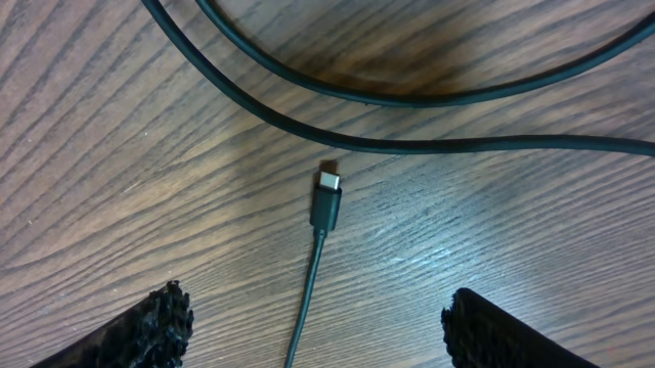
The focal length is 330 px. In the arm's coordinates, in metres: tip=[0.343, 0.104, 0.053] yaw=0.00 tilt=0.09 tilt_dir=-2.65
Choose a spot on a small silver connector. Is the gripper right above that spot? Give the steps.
Small silver connector: pixel (329, 180)
Going straight down, the gripper lands at: (335, 206)
Offset right in the picture ≈ -0.003 m
Offset up in the picture ≈ 0.011 m
Picture right, in the arm's axes = (cos(yaw), sin(yaw)) = (cos(0.00), sin(0.00)) = (1.000, 0.000)
Picture up, in the arm's axes = (-sin(yaw), cos(yaw)) = (0.000, 1.000)
Move = offset right × picture right + offset up × picture up = -0.003 × (1.000, 0.000) + 0.011 × (0.000, 1.000) = (-0.003, 0.011) m
Goal = tip + move = (0.343, 0.104) + (-0.003, 0.011) = (0.340, 0.115) m
Length of the move = √((-0.003)² + 0.011²) = 0.011 m
Lined up (within 0.02 m)? 0.011 < 0.02, so yes
